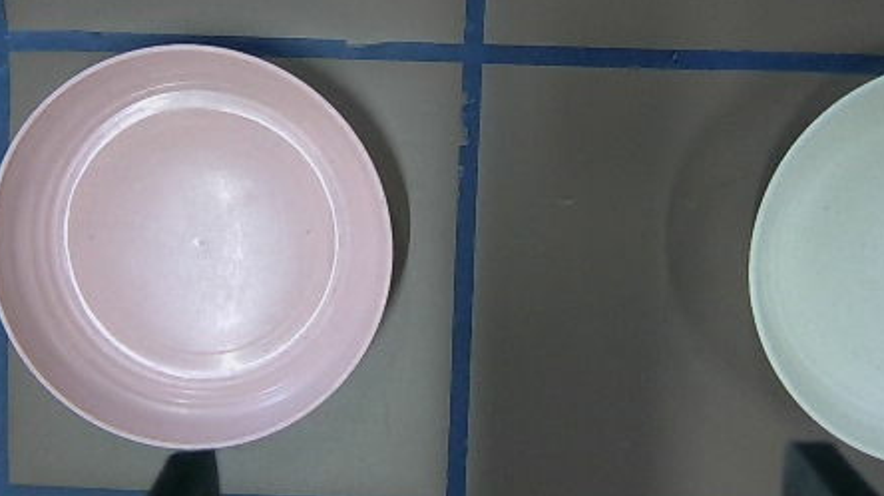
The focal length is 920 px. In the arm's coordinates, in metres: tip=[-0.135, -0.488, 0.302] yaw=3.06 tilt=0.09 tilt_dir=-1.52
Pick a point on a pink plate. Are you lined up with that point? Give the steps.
Pink plate: pixel (190, 232)
Going straight down, the gripper lands at: (460, 228)
Gap right in the picture: about -0.141 m
Gap up in the picture: about 0.001 m
Picture right, in the arm's axes = (cos(yaw), sin(yaw)) = (cos(3.06), sin(3.06)) = (-0.997, 0.082)
Picture up, in the arm's axes = (-sin(yaw), cos(yaw)) = (-0.082, -0.997)
Move = gap right * picture right + gap up * picture up = -0.141 * (-0.997, 0.082) + 0.001 * (-0.082, -0.997) = (0.140, -0.013) m
Goal = tip + move = (-0.135, -0.488) + (0.140, -0.013) = (0.005, -0.501) m
Distance to move = sqrt(0.140^2 + (-0.013)^2) = 0.141 m
Lined up (within 0.02 m)? 0.141 >= 0.02, so no
